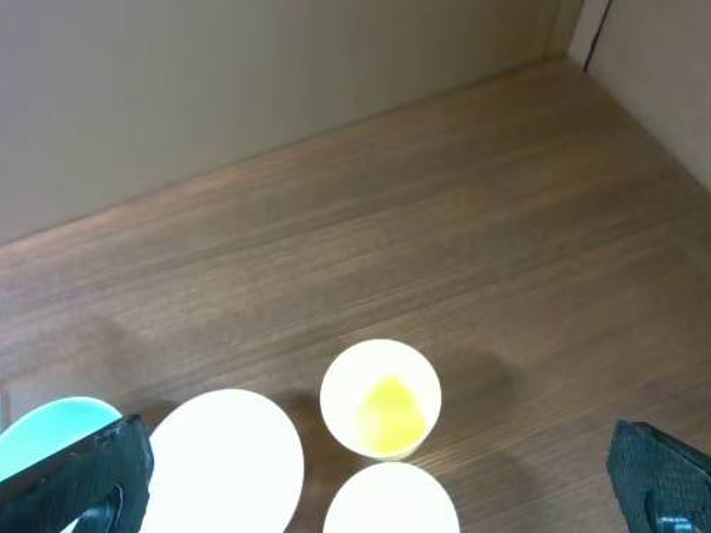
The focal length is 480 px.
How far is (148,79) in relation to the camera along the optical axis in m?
0.447

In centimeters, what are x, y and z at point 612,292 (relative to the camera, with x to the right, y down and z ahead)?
(23.0, 2.3, 41.2)

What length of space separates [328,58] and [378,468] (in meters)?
0.392

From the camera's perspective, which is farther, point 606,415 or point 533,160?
point 533,160

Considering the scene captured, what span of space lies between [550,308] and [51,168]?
19.23 inches

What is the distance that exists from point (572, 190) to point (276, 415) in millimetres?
359

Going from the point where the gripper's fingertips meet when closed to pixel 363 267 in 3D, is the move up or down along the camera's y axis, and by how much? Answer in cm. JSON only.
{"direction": "up", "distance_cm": 3.4}

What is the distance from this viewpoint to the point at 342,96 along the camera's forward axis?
0.535 metres

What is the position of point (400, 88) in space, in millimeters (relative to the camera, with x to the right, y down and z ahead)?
(53, -206, 550)

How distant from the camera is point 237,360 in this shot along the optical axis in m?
0.428

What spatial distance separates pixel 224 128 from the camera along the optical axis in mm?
515

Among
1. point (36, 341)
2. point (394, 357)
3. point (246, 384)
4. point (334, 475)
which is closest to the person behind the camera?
point (394, 357)

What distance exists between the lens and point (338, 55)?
0.491m

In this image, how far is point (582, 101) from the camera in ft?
1.780

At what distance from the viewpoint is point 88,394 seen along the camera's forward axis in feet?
1.410

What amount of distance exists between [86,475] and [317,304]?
0.369m

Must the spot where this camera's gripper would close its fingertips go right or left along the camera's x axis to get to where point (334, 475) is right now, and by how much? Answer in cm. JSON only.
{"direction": "left", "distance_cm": 2.3}

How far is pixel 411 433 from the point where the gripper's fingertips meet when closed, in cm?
29.2

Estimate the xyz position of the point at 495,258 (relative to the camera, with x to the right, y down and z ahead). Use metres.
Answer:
(0.133, -0.008, 0.447)

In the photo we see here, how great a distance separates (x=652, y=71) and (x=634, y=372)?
0.327 meters

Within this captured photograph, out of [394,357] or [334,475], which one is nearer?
[394,357]

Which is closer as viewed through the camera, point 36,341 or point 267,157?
point 36,341

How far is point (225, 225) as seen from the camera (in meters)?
0.509

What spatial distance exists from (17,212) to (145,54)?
222 millimetres

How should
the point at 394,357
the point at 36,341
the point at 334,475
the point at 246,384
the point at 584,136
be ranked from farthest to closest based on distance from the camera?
the point at 584,136, the point at 36,341, the point at 246,384, the point at 334,475, the point at 394,357

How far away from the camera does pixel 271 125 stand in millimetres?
532

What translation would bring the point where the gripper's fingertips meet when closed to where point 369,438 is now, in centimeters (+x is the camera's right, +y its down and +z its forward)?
(0.4, 9.9, 27.8)
